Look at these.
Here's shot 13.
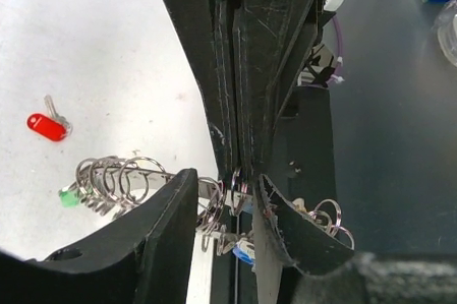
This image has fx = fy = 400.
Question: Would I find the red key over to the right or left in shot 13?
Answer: left

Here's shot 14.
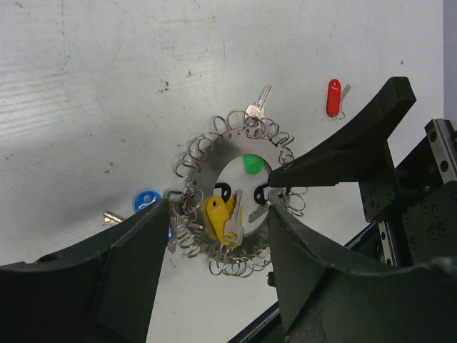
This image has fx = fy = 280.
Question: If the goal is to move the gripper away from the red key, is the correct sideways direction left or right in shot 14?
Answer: left

